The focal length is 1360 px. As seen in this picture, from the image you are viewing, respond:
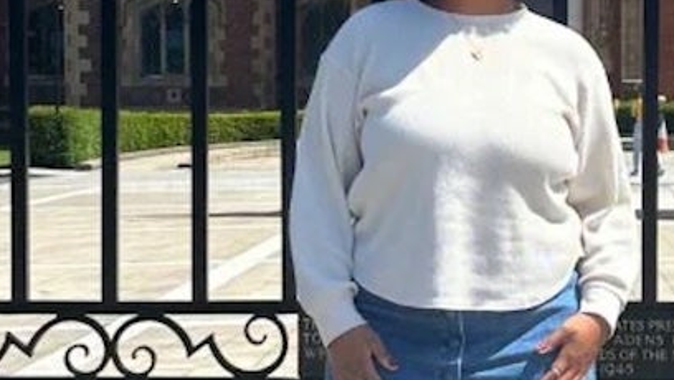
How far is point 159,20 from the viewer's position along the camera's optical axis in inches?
1499

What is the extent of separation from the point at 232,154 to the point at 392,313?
2854cm

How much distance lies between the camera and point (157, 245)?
15.0 m

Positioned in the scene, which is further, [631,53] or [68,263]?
[631,53]

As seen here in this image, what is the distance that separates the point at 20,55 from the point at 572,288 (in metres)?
2.04

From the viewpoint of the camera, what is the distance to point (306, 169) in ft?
9.94

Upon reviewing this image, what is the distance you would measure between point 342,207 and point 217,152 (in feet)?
94.4

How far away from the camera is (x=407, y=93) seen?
2.91 m

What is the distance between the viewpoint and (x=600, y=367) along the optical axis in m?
4.19

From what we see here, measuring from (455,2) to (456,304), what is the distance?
0.68m

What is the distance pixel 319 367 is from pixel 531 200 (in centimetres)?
140

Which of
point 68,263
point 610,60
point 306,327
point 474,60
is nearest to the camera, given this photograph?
point 474,60

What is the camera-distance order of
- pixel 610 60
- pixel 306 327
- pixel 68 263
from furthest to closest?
pixel 610 60 → pixel 68 263 → pixel 306 327

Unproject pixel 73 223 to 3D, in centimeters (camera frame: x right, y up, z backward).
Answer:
(-325, -40, -1766)

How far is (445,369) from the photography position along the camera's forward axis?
2.99 meters

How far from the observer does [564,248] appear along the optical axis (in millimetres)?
3005

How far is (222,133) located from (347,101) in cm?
3111

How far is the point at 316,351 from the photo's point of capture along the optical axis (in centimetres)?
413

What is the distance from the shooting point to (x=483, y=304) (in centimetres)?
295

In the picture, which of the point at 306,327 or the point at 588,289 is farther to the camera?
the point at 306,327

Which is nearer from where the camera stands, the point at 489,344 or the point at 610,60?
the point at 489,344

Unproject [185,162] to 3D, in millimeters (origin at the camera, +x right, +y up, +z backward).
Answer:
(-3093, 585, -28927)

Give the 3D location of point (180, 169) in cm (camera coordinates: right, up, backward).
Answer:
(-318, 45, -2881)
